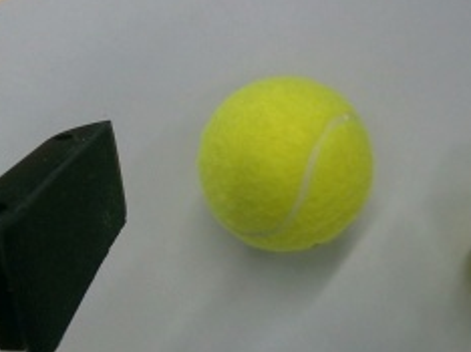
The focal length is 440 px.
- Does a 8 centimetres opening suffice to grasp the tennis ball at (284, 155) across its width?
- Yes
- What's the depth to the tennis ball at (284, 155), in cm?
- 13.8 centimetres
